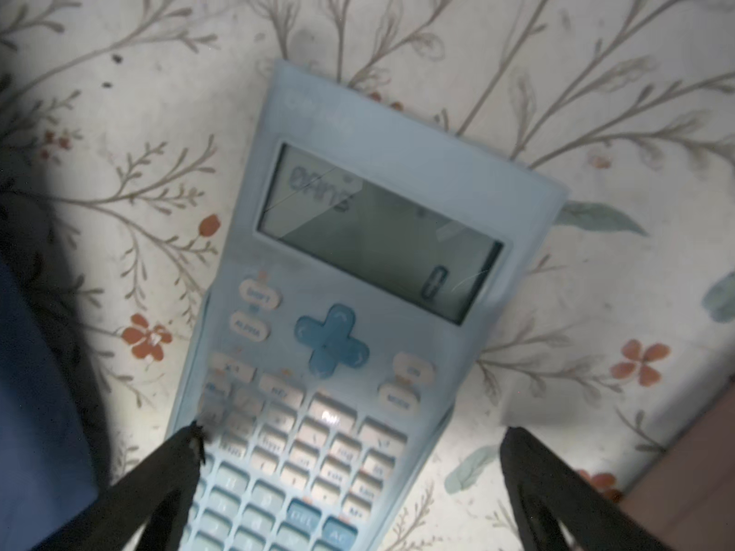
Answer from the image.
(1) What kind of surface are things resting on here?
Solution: They are on a pale surface printed with branches, leaves and small orange-red flowers.
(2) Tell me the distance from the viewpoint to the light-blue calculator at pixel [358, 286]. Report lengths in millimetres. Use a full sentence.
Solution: Looking through the camera, the light-blue calculator at pixel [358, 286] is about 84 mm away.
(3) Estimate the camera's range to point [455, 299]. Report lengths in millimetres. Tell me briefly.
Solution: The image puts point [455, 299] at a depth of 83 mm.
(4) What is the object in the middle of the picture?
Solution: A light-blue calculator
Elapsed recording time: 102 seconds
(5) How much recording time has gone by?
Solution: The elapsed recording time is 102 seconds.
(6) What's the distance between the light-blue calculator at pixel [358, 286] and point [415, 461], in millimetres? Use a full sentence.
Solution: Taking depth into account, the light-blue calculator at pixel [358, 286] and point [415, 461] are 53 mm apart.
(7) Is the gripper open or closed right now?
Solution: It is open
